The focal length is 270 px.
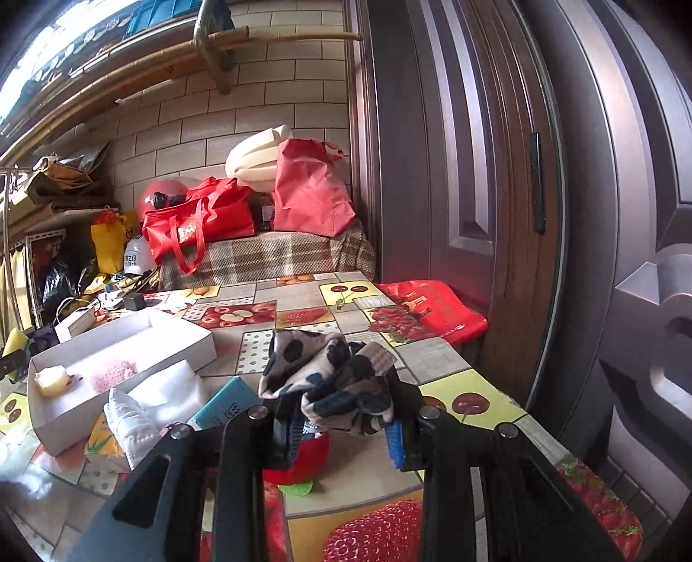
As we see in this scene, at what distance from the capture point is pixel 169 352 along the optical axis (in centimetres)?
36.0

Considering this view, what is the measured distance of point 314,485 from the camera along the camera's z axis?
0.548 ft

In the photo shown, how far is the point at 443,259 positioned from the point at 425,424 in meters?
0.81

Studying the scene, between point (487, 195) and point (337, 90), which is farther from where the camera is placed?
point (337, 90)

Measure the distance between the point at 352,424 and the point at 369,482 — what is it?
0.13 meters

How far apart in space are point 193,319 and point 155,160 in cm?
100.6

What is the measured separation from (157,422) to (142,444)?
3.5 cm

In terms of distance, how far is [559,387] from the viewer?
0.35 m

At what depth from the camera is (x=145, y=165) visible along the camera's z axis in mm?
922

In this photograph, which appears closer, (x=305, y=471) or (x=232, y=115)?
(x=305, y=471)

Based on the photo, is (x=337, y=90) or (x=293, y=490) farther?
(x=337, y=90)

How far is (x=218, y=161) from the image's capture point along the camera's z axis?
1008 mm

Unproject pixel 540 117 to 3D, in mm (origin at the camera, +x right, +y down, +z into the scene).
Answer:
(273, -243, 229)

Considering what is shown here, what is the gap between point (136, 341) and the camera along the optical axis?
0.39 meters

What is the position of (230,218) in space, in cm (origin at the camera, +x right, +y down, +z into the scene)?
(-36.2, -24.4, 78.7)

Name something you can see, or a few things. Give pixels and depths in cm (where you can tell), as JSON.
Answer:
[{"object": "white foam block", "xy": [171, 385], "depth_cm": 19.9}, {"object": "white glove", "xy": [130, 422], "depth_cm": 15.0}, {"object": "red plush apple", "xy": [299, 461]}, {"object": "desk", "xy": [450, 359], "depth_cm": 31.6}, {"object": "crumpled spotted cloth", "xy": [331, 374], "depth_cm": 8.8}, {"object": "teal packet", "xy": [225, 407], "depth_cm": 19.6}]

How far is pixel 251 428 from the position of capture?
0.07 meters

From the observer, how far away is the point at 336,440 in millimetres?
215
